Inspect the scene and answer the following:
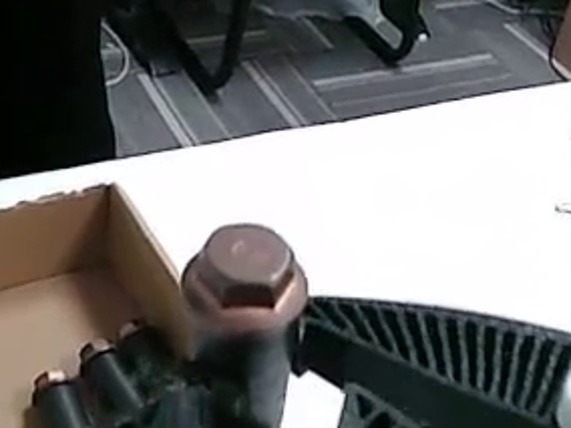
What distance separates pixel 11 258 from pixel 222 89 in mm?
1646

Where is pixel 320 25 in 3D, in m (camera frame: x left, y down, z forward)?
(-0.089, -0.482, 2.355)

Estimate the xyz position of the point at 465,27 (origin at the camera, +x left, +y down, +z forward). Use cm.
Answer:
(-47.3, -49.2, 245.3)

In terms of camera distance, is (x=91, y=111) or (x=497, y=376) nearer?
(x=497, y=376)

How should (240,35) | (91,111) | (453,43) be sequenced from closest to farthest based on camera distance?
(91,111)
(240,35)
(453,43)

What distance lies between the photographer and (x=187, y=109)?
1.98 metres

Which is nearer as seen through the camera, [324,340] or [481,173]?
[324,340]

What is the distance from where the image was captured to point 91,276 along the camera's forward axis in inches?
18.15

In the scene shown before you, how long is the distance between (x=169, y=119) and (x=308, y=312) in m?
1.79

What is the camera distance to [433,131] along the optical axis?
601 millimetres

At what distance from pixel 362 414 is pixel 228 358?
0.142 feet

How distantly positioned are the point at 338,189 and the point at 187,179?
0.09 m

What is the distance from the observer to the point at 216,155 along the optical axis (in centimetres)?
55.7

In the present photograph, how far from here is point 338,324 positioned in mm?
174

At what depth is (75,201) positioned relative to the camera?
0.44m

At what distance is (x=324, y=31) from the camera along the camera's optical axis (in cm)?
233.0

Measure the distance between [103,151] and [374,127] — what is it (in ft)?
2.19

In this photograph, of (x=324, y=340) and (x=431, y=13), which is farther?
(x=431, y=13)

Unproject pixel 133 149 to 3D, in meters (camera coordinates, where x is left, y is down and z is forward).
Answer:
(0.309, -0.131, 1.842)

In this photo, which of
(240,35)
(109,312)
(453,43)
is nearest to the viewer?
(109,312)

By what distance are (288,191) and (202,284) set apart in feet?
1.26

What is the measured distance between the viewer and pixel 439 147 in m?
0.59

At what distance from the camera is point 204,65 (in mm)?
2108
